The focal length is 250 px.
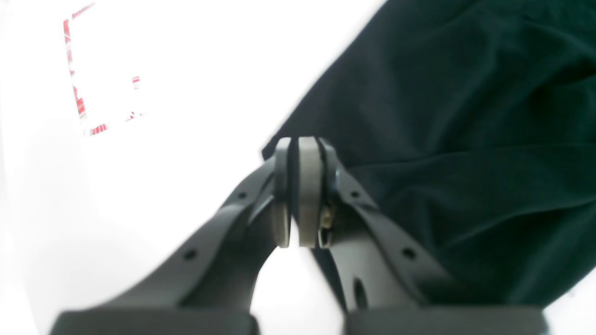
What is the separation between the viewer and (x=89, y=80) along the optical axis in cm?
30.1

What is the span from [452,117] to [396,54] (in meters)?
0.07

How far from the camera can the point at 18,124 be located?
13.05 inches

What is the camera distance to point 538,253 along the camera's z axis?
0.17 m

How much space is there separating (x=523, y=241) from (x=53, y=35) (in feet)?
1.76

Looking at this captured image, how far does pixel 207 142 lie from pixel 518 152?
266 mm

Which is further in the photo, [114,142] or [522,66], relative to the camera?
[114,142]

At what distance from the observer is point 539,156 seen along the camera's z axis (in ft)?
0.59

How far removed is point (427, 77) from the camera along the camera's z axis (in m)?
0.21

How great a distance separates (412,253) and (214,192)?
0.712 feet

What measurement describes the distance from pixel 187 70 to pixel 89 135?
146mm

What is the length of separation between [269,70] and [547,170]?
236 mm

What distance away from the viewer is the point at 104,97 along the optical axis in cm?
29.4

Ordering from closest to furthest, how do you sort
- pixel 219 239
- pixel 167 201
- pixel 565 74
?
pixel 219 239 → pixel 565 74 → pixel 167 201

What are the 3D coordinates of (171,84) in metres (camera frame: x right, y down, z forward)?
(-0.133, -0.087, 0.271)

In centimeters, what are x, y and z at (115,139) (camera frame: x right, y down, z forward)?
(-20.5, -3.1, 28.7)

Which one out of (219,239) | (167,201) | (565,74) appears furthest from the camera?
(167,201)

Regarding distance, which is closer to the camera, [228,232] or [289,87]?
[228,232]

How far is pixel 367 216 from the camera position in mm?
73

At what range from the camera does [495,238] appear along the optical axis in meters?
0.18

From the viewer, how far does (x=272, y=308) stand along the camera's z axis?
0.740 ft

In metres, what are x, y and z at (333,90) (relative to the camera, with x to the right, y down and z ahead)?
(0.031, -0.067, 0.222)

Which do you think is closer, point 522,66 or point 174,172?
point 522,66
